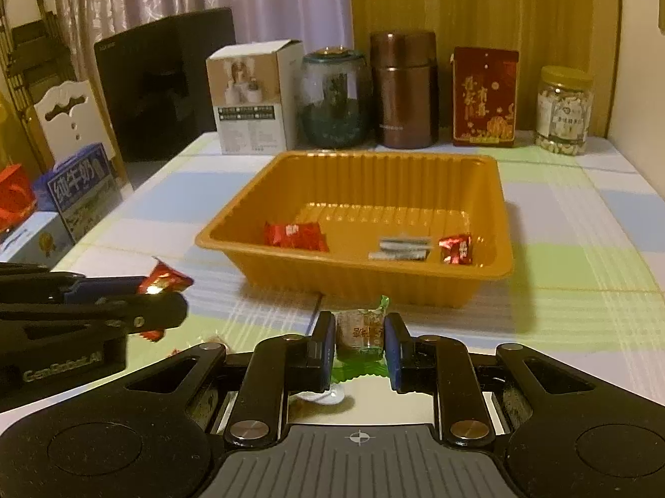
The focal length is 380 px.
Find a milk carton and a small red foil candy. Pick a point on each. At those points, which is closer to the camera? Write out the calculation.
Milk carton: at (81, 185), depth ≈ 76.7 cm
Small red foil candy: at (456, 247), depth ≈ 35.6 cm
Compare the depths: 35.6 < 76.7
Closer: small red foil candy
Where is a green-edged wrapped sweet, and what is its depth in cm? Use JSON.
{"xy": [360, 328], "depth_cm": 12.5}
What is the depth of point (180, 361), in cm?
7.8
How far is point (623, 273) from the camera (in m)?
0.323
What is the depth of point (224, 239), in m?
0.345
